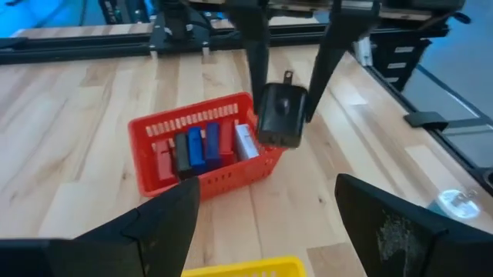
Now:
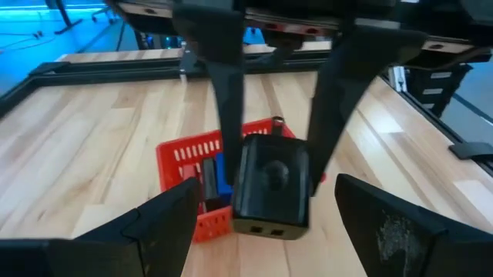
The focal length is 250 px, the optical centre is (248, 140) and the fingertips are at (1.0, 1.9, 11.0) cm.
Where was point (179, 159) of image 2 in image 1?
[152, 135]
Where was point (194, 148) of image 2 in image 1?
[166, 124]
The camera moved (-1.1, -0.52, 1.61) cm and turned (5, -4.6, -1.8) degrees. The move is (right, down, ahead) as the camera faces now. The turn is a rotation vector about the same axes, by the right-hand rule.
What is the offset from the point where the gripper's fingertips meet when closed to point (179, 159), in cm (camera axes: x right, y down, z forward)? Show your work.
In image 1: (152, 135)
Lens distortion: small
Corrected for the turn = (152, 135) rotated by (-5, 4.6, 1.8) degrees = (174, 154)
Parallax in x = 174 - 179 = -5 px, too small to triangulate
Depth ≈ 29.1 cm
Right of the camera = (x - centre x) * depth / focal length = (179 - 248) * 29.1 / 250 = -8.0 cm
Down from the camera = (y - centre y) * depth / focal length = (159 - 140) * 29.1 / 250 = 2.2 cm
From the fingertips = (right, down, depth) - fingertips = (-8.0, 2.2, 29.1) - (1.0, 1.9, 11.0) = (-9.0, 0.3, 18.1) cm
Between the fingers? no
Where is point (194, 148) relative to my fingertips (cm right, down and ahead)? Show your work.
In image 1: (166, 124)
Lens distortion: small
Corrected for the turn = (166, 124) rotated by (-5, 4.6, 1.8) degrees = (188, 144)
Parallax in x = 188 - 194 = -6 px, too small to triangulate
Depth ≈ 29.4 cm
Right of the camera = (x - centre x) * depth / focal length = (194 - 248) * 29.4 / 250 = -6.4 cm
Down from the camera = (y - centre y) * depth / focal length = (148 - 140) * 29.4 / 250 = 0.9 cm
From the fingertips = (right, down, depth) - fingertips = (-6.4, 0.9, 29.4) - (1.0, 1.9, 11.0) = (-7.4, -1.0, 18.4) cm
Between the fingers? no
